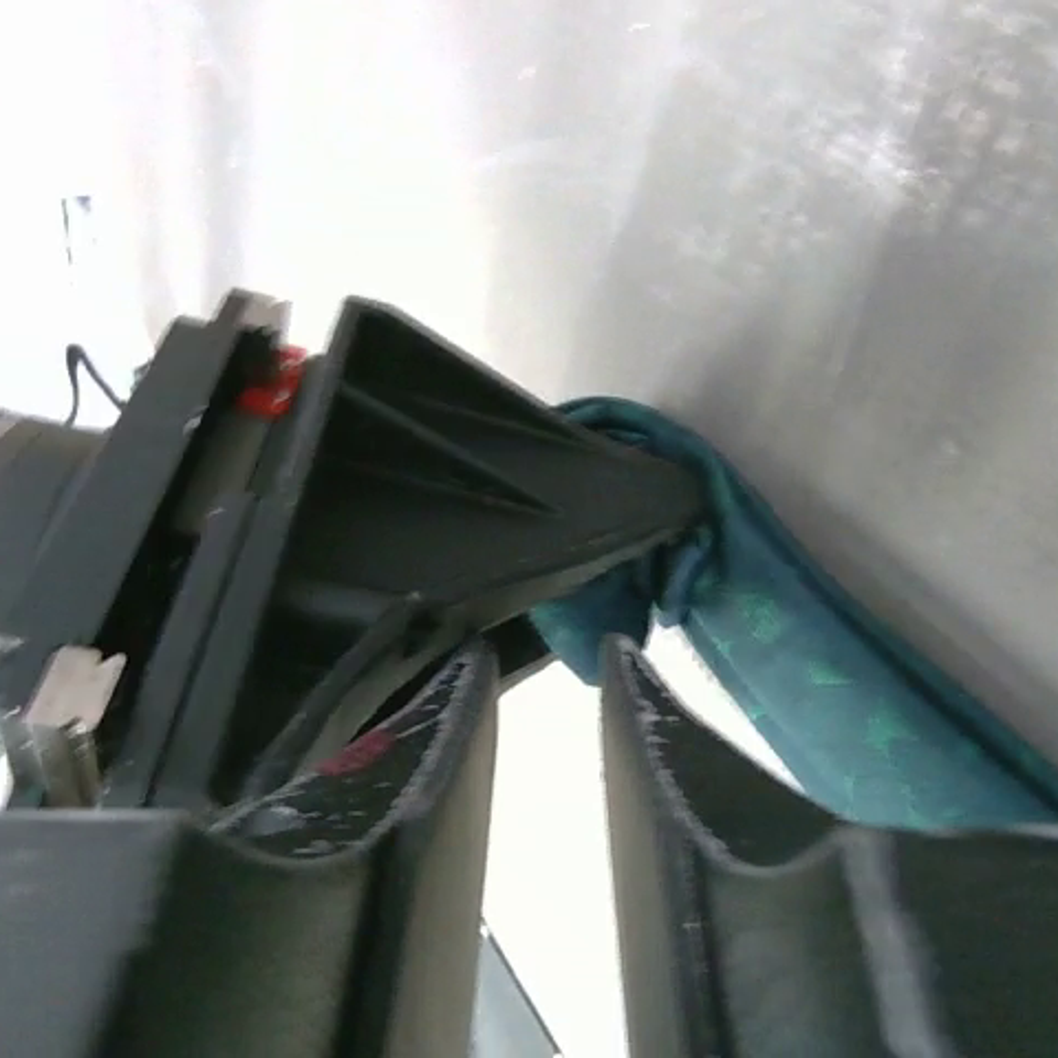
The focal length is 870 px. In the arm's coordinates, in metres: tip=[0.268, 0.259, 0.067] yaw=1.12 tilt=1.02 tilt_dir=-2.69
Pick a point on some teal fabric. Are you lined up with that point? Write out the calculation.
Teal fabric: pixel (882, 739)
Going straight down, the gripper lands at: (728, 593)
Gap right in the image ≈ 0.038 m
Gap up in the image ≈ -0.016 m
Image right, in the arm's axes = (cos(yaw), sin(yaw)) = (cos(1.12), sin(1.12)) = (0.436, 0.900)
Image up, in the arm's axes = (-sin(yaw), cos(yaw)) = (-0.900, 0.436)
Move = gap right × image right + gap up × image up = 0.038 × (0.436, 0.900) + (-0.016) × (-0.900, 0.436) = (0.031, 0.027) m
Target = tip + move = (0.268, 0.259) + (0.031, 0.027) = (0.299, 0.286) m
Distance to move = √(0.031² + 0.027²) = 0.041 m
Lined up (within 0.02 m)? 0.041 ≥ 0.02, so no
